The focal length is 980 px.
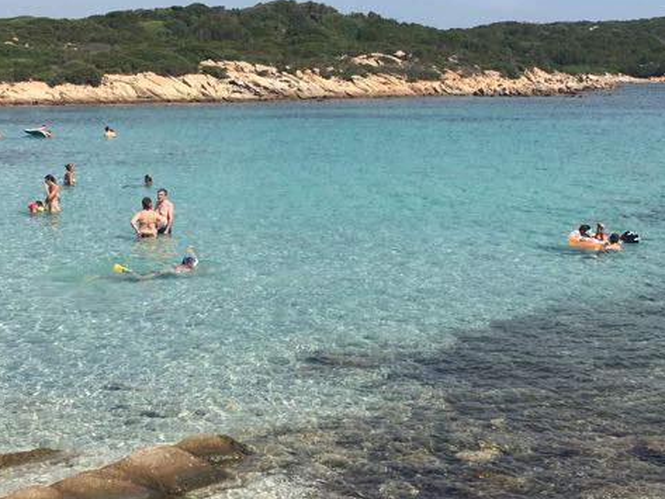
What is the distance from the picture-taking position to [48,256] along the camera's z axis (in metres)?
23.7

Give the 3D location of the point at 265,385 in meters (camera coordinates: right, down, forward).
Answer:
(-0.95, 1.93, 14.29)

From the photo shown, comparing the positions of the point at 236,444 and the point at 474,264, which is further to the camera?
the point at 474,264

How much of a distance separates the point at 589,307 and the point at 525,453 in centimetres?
747

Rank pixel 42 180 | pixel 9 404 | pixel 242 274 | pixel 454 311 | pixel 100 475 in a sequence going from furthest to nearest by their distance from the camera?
pixel 42 180, pixel 242 274, pixel 454 311, pixel 9 404, pixel 100 475

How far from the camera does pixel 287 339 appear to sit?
54.5 feet

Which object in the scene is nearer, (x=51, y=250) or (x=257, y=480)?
(x=257, y=480)

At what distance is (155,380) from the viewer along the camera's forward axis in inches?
577

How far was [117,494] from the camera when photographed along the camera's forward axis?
1051cm

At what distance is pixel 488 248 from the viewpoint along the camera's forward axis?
24403mm

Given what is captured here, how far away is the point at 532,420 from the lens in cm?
1261

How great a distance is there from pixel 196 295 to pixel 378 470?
9.26 m

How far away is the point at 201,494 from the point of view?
10788 mm

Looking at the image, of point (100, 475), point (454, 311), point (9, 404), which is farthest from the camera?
point (454, 311)

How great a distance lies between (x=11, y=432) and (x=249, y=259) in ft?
35.9

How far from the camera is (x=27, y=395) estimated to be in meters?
14.0

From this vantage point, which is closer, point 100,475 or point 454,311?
point 100,475

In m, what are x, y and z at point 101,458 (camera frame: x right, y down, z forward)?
(-2.68, 2.42, 11.82)

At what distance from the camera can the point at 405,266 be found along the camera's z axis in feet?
72.8

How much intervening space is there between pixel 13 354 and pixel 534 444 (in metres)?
8.47

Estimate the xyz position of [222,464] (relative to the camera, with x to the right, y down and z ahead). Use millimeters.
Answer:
(-1244, 2445, 11530)

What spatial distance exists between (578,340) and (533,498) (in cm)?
622

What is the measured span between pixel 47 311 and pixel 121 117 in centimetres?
5847
